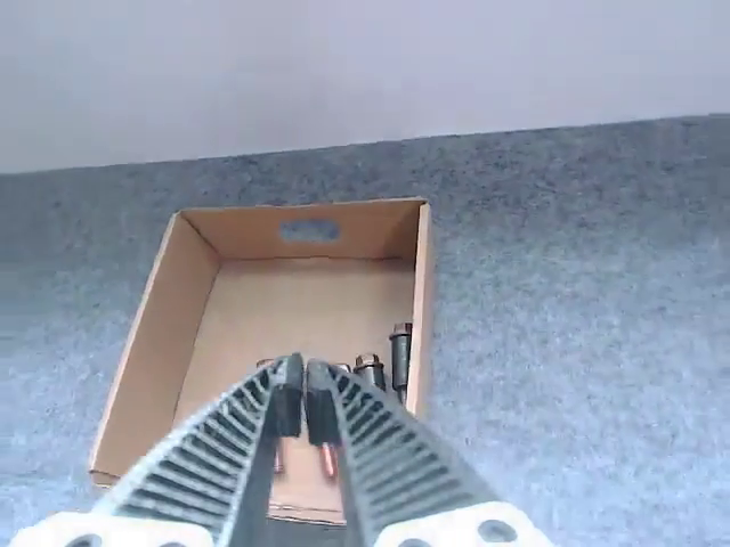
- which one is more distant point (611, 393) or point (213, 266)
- point (213, 266)
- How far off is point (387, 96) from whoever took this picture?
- 41.5 centimetres
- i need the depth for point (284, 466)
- 34.1 centimetres
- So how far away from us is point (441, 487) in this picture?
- 8.4 centimetres
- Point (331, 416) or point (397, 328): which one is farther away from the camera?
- point (397, 328)
